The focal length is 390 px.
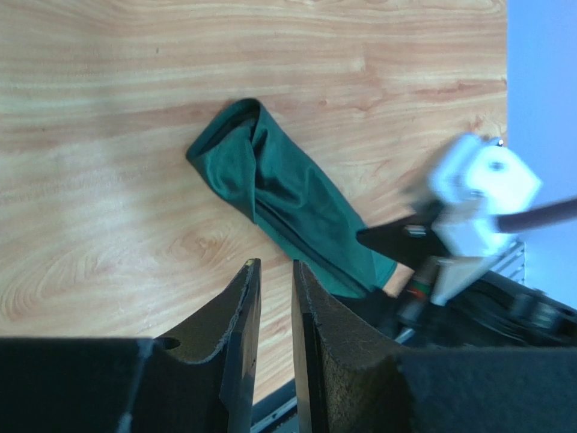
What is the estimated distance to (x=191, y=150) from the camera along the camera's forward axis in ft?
0.974

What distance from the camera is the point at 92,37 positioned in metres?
0.246

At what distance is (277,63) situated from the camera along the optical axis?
34.0 cm

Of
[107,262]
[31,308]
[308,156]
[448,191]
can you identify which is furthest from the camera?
[308,156]

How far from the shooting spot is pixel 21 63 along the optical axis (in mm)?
223

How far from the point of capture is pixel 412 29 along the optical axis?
45.5cm

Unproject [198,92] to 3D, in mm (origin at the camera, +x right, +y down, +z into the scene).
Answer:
(-69, -95, 296)

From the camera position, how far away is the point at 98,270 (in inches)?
10.34

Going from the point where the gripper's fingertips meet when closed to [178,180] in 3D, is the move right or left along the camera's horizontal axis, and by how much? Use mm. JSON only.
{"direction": "left", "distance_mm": 78}

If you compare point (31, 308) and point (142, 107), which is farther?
point (142, 107)

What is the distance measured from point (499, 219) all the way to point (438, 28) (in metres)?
0.402

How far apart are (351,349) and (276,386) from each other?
33.9 cm

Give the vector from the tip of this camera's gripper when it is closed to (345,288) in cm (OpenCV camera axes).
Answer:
(6.1, 5.2, 24.1)

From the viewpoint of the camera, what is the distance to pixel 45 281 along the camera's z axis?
0.243m

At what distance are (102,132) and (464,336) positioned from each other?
0.840ft

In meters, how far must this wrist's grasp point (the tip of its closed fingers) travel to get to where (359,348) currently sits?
0.080

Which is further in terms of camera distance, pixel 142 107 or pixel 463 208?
pixel 142 107

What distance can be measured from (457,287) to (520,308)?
3.4 cm

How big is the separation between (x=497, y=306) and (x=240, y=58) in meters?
0.256

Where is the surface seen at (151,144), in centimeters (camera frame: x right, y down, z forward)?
(-9.9, -5.2, 27.7)

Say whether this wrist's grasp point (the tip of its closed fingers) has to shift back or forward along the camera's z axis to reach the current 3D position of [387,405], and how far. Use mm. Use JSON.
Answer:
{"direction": "back", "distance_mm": 115}

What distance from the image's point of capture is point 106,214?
0.861 feet

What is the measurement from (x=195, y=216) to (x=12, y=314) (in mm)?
135

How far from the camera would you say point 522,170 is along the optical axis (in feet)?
0.597

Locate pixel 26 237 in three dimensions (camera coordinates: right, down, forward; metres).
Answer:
(-0.161, 0.013, 0.234)

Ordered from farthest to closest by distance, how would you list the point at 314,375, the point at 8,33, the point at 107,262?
1. the point at 107,262
2. the point at 8,33
3. the point at 314,375

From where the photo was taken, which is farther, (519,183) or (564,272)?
(564,272)
